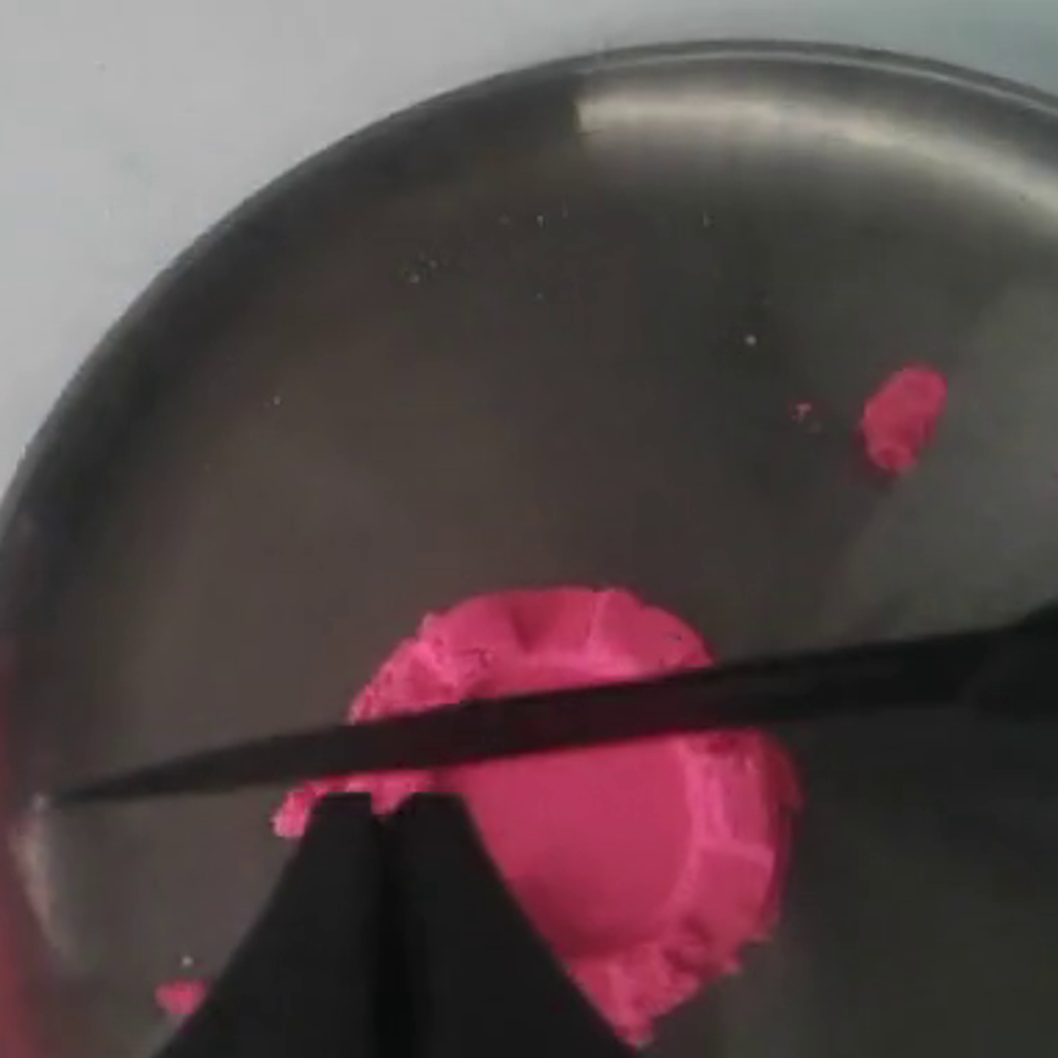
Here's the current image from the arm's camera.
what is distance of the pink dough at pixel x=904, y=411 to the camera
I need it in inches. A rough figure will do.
I'd estimate 10in.
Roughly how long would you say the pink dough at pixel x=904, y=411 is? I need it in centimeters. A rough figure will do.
About 2cm, I think.
